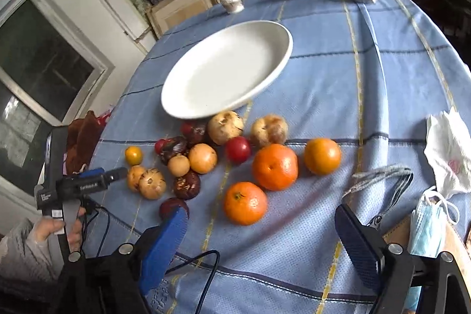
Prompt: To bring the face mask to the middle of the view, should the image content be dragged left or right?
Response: left

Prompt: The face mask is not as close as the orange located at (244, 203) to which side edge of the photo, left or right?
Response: left

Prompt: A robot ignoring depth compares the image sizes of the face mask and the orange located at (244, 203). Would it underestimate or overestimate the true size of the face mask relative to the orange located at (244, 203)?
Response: overestimate

